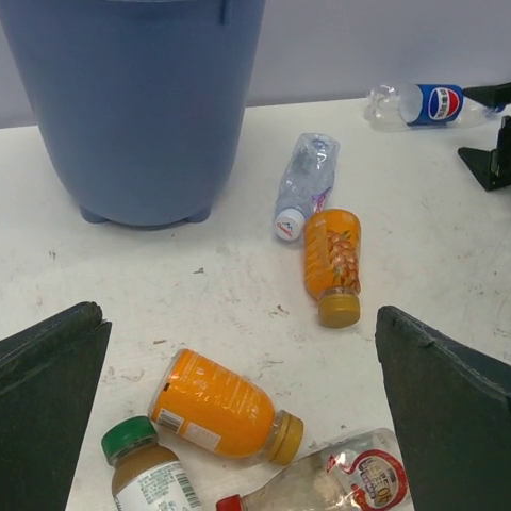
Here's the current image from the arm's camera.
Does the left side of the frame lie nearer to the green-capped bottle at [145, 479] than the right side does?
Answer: yes
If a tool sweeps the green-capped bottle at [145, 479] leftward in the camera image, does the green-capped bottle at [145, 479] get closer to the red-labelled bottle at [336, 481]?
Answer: no
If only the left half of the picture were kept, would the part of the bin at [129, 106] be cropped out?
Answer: no
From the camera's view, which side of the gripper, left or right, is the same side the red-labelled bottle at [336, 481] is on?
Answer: right
